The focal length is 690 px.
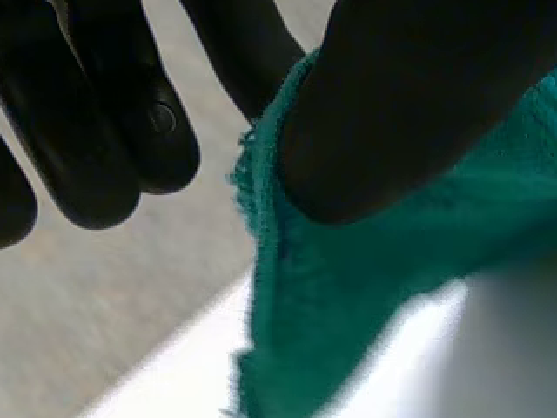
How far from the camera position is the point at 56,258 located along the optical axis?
0.590 meters

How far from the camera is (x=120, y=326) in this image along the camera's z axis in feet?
2.006

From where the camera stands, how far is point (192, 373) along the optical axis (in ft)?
1.673

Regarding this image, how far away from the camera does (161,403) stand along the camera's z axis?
1.642 ft

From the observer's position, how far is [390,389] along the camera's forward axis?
0.328 m

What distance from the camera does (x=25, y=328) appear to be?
0.585 meters

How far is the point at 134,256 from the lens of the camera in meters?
0.612

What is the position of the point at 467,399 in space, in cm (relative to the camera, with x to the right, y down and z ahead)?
(7.6, 7.8, 29.0)

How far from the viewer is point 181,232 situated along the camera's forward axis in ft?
2.048

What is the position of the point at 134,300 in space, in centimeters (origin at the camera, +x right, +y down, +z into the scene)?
(-13.2, 8.4, 61.4)

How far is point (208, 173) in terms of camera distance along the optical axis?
628 mm
